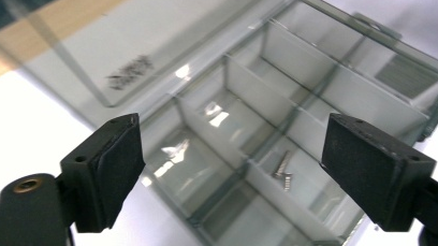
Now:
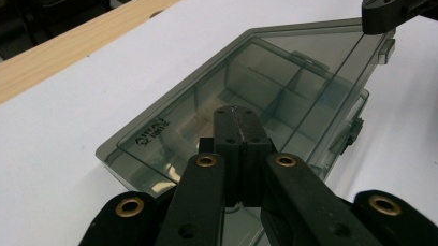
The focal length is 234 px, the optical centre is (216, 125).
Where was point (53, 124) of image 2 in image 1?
[67, 93]
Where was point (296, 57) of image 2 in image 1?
[358, 21]
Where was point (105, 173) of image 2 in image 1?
hidden
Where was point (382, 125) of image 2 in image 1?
out of view
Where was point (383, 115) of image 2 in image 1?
out of view
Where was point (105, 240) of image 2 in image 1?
on the gripper
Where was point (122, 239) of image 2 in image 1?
on the gripper
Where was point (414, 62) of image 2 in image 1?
out of view
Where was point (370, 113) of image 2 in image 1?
out of view
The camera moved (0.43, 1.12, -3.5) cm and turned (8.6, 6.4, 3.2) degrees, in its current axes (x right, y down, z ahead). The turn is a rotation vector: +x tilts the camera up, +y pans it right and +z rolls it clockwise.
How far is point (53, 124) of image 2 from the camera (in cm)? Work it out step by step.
Match in image 1: (67, 93)
Lens distortion: small
Without the rotation = (67, 93) rotated by (-8.6, -6.4, -3.2) degrees = (28, 137)
Parallax in x = 28 − 53 = -25 px
Pixels from centre = 28 − 216 = -188 px
Depth = (focal length × move right − pixels from centre × move ahead) ÷ parallax = (234 × 0.43 − (-188) × (-3.5)) ÷ (-25) = (100.62 − 658) ÷ (-25) = -557.38 ÷ (-25) = 22.3 cm
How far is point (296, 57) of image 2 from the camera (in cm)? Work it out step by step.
Match in image 1: (358, 21)
Lens distortion: small
Without the rotation = (358, 21) rotated by (-8.6, -6.4, -3.2) degrees = (314, 59)
Parallax in x = 314 − 296 = 18 px
Pixels from centre = 314 − 216 = 98 px
Depth = (focal length × move right − pixels from centre × move ahead) ÷ parallax = (234 × 0.43 − 98 × (-3.5)) ÷ 18 = (100.62 − (-343)) ÷ 18 = 443.62 ÷ 18 = 24.6 cm
